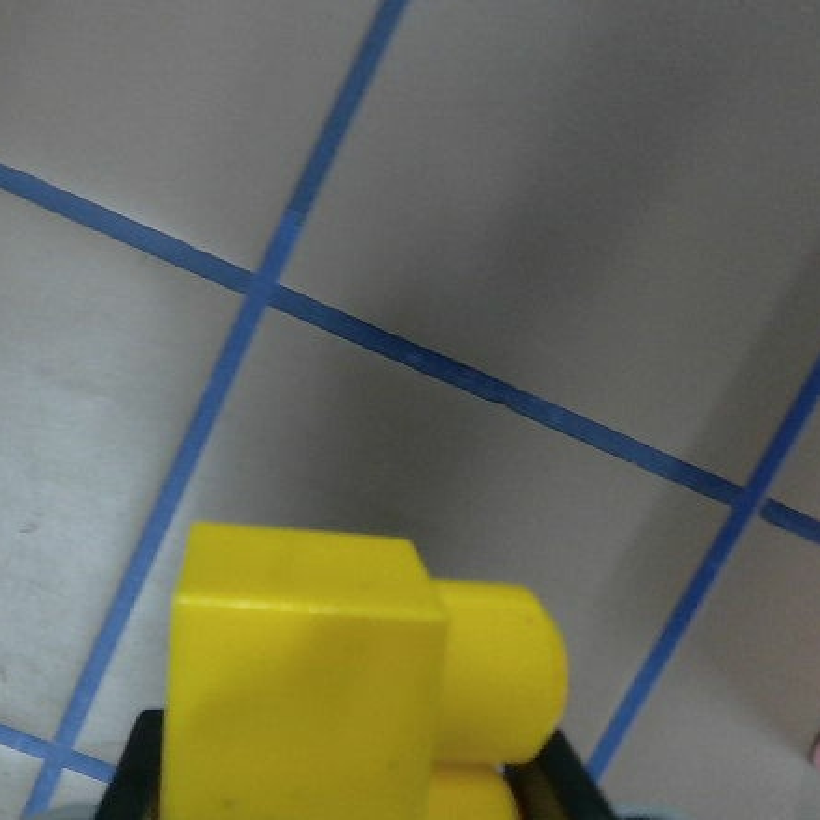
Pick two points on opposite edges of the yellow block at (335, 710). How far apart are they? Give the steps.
Physical size ≈ 3.4 cm
Edge pixels: (169, 700), (435, 717)
Size in pixels = √((435 - 169)² + (717 - 700)²) = 267 px
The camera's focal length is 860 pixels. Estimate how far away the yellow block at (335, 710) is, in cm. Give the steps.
Depth = focal length · physical size / size in pixels = 860 · 3.4 / 267 = 11.0 cm
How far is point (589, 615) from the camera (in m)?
0.40
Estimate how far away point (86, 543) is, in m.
0.39
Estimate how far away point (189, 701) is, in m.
0.11
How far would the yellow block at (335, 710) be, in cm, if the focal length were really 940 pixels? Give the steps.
Depth = focal length · physical size / size in pixels = 940 · 3.4 / 267 = 12.0 cm
